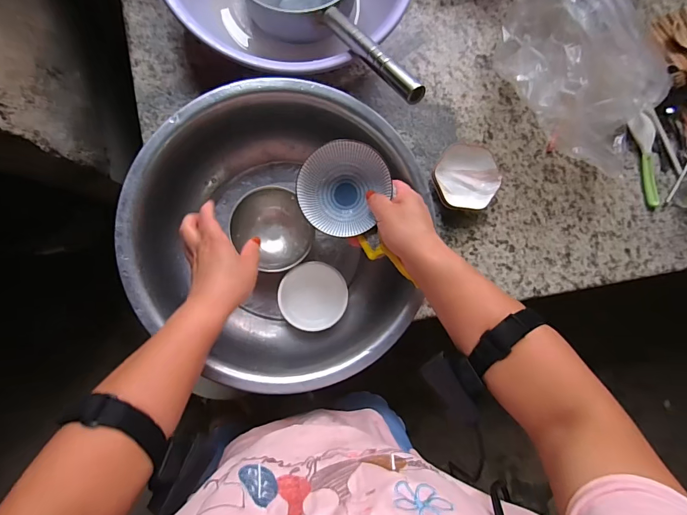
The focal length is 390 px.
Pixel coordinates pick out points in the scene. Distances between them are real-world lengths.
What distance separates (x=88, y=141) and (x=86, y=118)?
4.1 centimetres

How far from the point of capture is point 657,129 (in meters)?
0.667

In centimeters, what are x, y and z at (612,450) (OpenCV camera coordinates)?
(20.3, 14.6, 29.5)

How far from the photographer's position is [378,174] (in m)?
0.469

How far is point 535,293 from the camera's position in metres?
0.632

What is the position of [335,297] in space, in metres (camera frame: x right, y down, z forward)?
(-0.012, 0.057, 0.550)

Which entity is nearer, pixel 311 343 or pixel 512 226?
pixel 311 343

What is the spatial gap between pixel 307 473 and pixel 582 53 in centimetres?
63.9

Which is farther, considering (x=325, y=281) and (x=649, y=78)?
(x=649, y=78)

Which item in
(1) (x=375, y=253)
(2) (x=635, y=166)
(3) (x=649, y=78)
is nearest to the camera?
(1) (x=375, y=253)

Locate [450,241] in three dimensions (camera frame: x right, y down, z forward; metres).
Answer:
(0.170, -0.025, 0.621)

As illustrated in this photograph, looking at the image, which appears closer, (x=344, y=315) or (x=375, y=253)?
(x=375, y=253)

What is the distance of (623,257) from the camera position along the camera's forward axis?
65.7cm

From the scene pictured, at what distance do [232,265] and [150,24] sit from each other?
1.376 ft

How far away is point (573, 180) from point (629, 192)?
106mm

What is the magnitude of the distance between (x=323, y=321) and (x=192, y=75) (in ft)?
1.348

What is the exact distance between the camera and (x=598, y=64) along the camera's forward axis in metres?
0.603

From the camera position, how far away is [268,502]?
265 millimetres

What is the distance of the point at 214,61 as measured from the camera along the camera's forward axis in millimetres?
579

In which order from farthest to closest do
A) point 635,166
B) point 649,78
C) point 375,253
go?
1. point 635,166
2. point 649,78
3. point 375,253

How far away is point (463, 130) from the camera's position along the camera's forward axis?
63.2cm

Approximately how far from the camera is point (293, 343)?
553 mm

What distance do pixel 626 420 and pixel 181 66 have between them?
678mm
